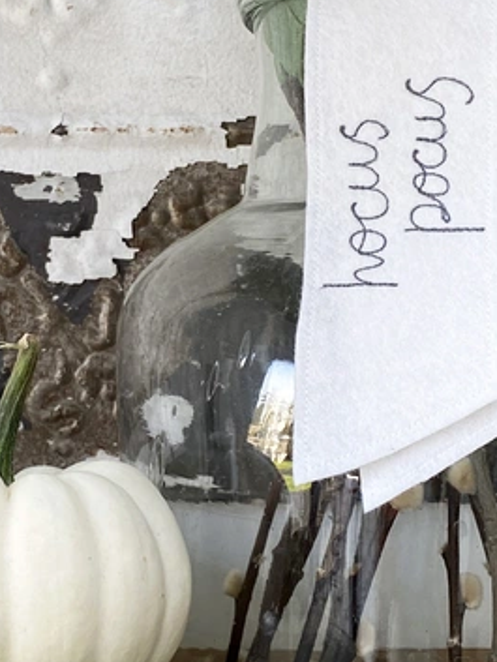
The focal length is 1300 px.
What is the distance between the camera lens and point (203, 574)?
2.10 ft

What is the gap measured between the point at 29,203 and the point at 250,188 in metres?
0.19

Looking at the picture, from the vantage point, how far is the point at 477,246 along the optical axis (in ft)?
1.70

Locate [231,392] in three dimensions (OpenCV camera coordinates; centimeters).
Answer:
(-1, 3, 60)

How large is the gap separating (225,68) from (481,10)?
321mm

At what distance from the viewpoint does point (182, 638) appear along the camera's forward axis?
62 cm

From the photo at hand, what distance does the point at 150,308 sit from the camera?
663 mm

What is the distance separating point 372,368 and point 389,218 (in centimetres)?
6

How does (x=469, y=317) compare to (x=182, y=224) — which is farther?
(x=182, y=224)

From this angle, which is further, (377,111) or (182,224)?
(182,224)

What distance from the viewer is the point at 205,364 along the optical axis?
62 centimetres

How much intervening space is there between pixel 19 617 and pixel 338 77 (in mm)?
254

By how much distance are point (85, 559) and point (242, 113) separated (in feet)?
1.28

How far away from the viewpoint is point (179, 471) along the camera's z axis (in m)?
0.64

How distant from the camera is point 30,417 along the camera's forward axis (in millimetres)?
814

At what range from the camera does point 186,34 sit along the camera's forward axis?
82cm

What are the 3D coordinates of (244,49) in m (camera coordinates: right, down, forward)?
(0.00, -0.18, 0.82)

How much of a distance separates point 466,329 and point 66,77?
0.40 meters

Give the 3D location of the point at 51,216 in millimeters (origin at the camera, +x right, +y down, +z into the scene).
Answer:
(-124, -72, 818)

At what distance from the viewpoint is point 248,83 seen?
0.83m
